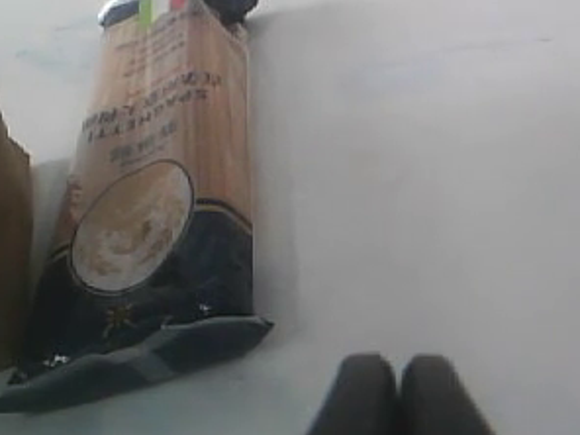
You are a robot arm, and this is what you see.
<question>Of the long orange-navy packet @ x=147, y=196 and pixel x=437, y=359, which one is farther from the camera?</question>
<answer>Of pixel x=437, y=359 and the long orange-navy packet @ x=147, y=196, the one farther from the camera is the long orange-navy packet @ x=147, y=196.</answer>
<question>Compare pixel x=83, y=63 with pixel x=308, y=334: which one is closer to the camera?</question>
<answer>In this photo, of pixel x=83, y=63 and pixel x=308, y=334, the one closer to the camera is pixel x=308, y=334.</answer>
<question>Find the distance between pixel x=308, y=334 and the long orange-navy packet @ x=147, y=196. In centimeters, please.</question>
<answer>From pixel x=308, y=334 to the long orange-navy packet @ x=147, y=196 it is 8.9 cm.</answer>
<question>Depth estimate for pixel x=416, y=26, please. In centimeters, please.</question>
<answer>The camera sees pixel x=416, y=26 at a depth of 51.9 cm.</answer>
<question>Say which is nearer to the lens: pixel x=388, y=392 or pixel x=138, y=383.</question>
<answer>In the depth comparison of pixel x=388, y=392 and pixel x=138, y=383, the closer one is pixel x=388, y=392.</answer>
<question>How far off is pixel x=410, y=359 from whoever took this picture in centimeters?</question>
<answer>Seen from the camera, pixel x=410, y=359 lies at a depth of 34.2 cm.</answer>
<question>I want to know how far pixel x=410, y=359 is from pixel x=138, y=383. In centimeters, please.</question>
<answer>The actual distance between pixel x=410, y=359 and pixel x=138, y=383 is close to 9.9 cm.</answer>
